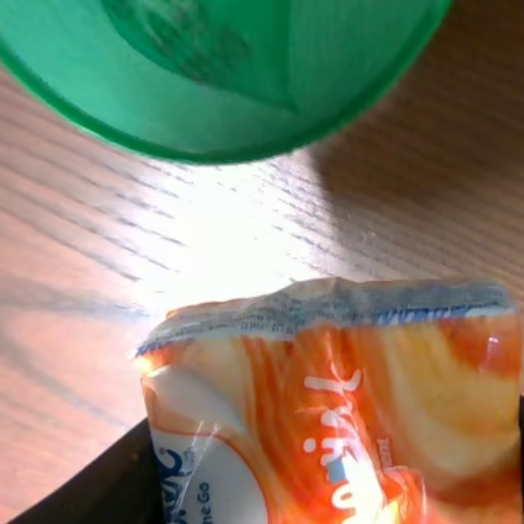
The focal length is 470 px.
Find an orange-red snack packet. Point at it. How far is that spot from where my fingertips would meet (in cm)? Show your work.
Where the fingertips would meet: at (328, 433), depth ≈ 9.5 cm
Orange-red snack packet: at (331, 384), depth ≈ 6.6 cm
Ahead = object depth - fingertip depth = 6.6 - 9.5 = -2.9 cm
Right of the fingertips ≈ 0.0 cm
Down from the fingertips ≈ -1.7 cm
Total distance = sqrt(ahead^2 + right^2 + down^2) = sqrt((-2.9)^2 + 0.0^2 + (-1.7)^2) = 3.4 cm
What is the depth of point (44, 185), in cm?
16.2
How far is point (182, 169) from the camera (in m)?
0.155
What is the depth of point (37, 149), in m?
0.157
